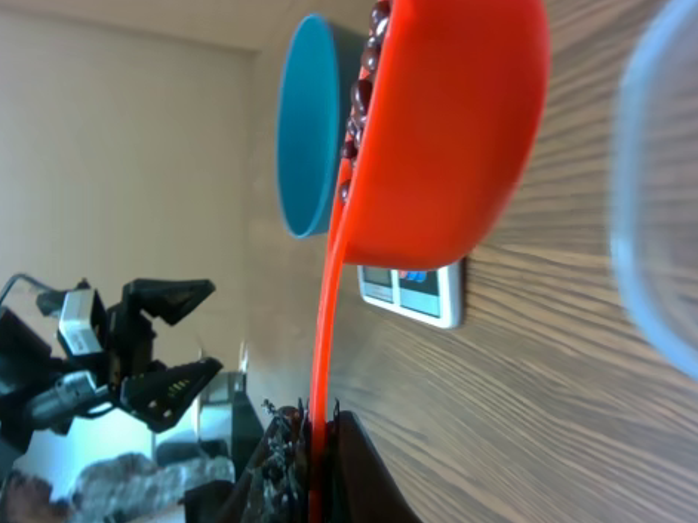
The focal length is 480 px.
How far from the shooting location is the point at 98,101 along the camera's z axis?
0.967 metres

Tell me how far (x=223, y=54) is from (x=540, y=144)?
94.7 centimetres

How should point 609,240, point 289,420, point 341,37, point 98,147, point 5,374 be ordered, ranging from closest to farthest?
1. point 289,420
2. point 609,240
3. point 341,37
4. point 5,374
5. point 98,147

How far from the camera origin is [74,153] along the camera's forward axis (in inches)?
38.08

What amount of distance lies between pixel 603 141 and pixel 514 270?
0.091 m

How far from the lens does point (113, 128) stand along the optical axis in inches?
38.94

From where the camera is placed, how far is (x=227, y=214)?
1137 mm

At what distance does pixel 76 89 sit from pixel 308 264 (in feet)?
2.142

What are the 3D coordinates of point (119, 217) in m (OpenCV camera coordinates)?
(-0.503, -0.097, 1.027)

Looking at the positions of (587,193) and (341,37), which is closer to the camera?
(587,193)

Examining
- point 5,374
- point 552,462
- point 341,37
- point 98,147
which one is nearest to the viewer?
point 552,462

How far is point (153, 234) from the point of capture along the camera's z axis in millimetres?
1066

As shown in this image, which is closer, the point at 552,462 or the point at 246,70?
the point at 552,462

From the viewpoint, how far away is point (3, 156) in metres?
0.912

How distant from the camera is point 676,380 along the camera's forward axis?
0.209m

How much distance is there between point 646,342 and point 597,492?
83 mm

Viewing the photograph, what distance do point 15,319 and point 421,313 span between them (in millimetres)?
363

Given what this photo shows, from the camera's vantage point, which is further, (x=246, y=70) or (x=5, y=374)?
(x=246, y=70)

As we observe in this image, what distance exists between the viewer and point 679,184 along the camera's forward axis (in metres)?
0.150

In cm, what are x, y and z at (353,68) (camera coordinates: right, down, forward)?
(0.3, -12.2, 30.4)

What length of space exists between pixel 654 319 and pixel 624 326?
10.1 centimetres

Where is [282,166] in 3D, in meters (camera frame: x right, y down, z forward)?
(-0.063, -0.089, 0.447)

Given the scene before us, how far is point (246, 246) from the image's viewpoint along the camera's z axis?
3.853 feet
